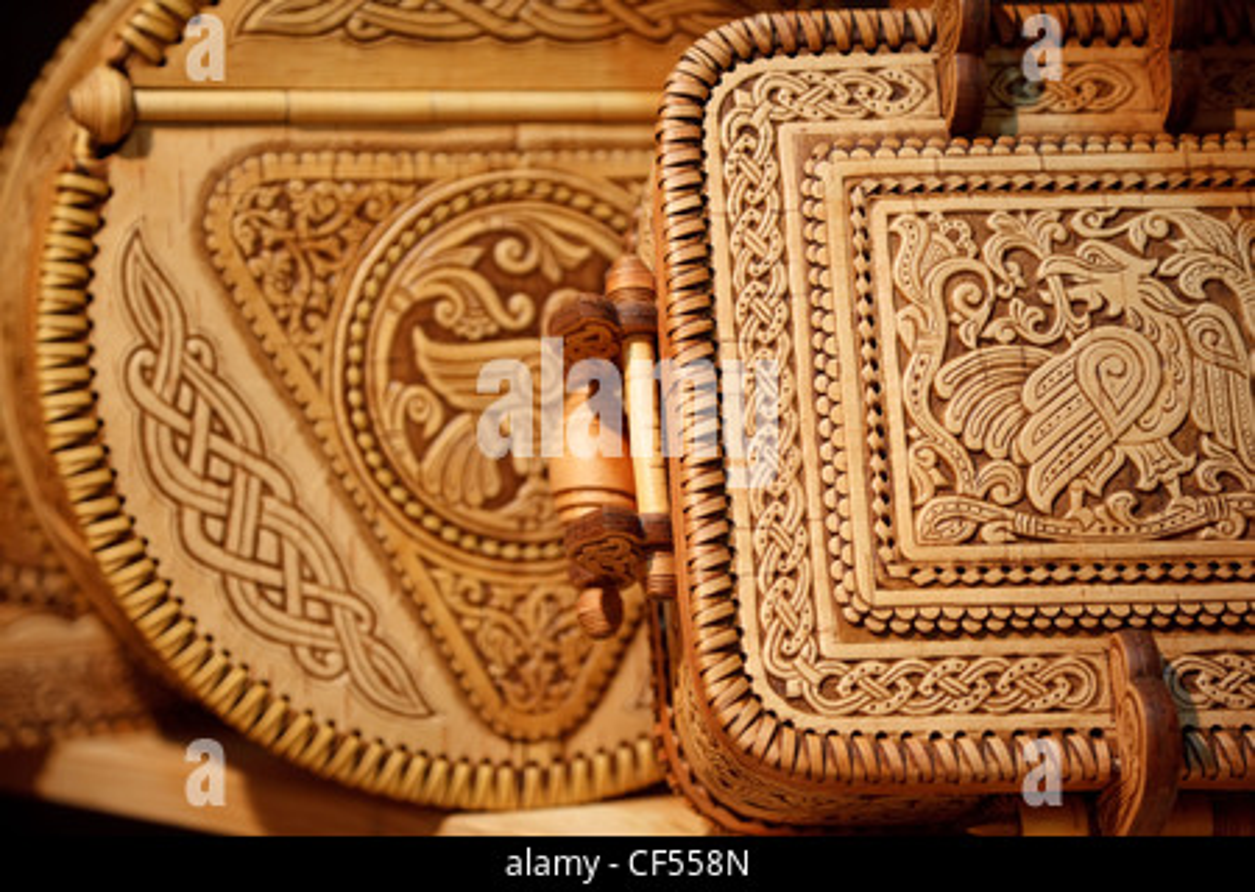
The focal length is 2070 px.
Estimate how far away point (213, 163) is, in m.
0.634
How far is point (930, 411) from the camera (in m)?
0.549
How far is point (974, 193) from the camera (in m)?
0.560
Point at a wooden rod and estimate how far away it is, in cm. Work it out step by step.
Position in the image: (386, 107)
Edges: (135, 107), (653, 107)
Size in the image = 653 - 135 = 518 px
True size: about 16.0 cm
Depth = focal length * true size / size in the image = 2070 * 16.0 / 518 = 63.9 cm
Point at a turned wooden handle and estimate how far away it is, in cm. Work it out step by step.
Position in the image: (595, 472)
Edges: (584, 296), (606, 636)
Size in the image = sqrt((606 - 584)^2 + (636 - 296)^2) = 341 px
True size: about 9.3 cm
Depth = focal length * true size / size in the image = 2070 * 9.3 / 341 = 56.5 cm
